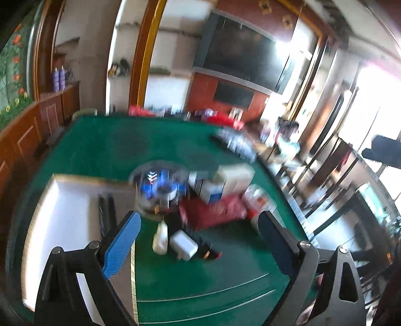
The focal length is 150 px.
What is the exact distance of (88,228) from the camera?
0.23 metres

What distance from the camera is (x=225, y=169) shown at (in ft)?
1.23

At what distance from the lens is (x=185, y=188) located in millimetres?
391

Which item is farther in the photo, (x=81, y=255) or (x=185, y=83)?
(x=185, y=83)

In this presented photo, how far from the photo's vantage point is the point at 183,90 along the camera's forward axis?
4.933ft

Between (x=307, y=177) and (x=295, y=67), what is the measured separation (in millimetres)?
1536

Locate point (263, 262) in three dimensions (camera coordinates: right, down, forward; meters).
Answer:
(0.145, 0.214, 0.278)

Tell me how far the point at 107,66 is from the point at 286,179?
1.87 meters

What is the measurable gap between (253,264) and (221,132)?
0.54 meters

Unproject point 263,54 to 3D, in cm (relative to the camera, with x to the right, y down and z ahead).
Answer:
(68.6, -124.2, 122.8)

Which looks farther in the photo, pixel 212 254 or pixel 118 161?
pixel 118 161

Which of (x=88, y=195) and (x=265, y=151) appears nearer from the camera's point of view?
(x=88, y=195)

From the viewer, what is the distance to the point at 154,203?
33.4cm

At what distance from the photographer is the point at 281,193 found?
47.9 centimetres

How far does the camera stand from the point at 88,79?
1.09m

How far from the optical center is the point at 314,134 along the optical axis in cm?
216.7

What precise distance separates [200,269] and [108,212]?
0.700 ft
